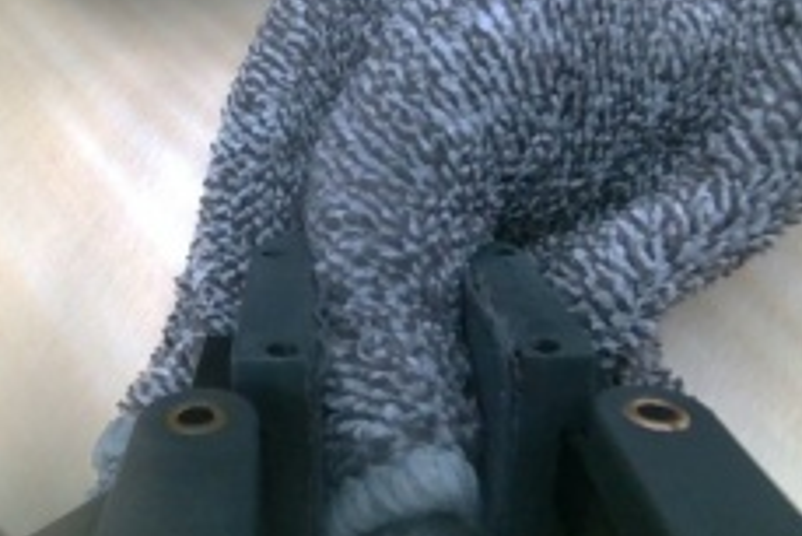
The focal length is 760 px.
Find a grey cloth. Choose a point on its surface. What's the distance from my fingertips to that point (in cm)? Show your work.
Where the fingertips would meet: at (377, 295), depth ≈ 11.2 cm
Grey cloth: at (628, 26), depth ≈ 9.1 cm
Ahead = object depth - fingertip depth = 9.1 - 11.2 = -2.1 cm
Right of the fingertips ≈ 2.9 cm
Down from the fingertips ≈ -3.4 cm
Straight-line distance = √(ahead² + right² + down²) = √((-2.1)² + 2.9² + (-3.4)²) = 4.9 cm
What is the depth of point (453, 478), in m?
0.076
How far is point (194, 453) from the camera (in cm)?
6.2
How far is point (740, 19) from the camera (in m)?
0.093
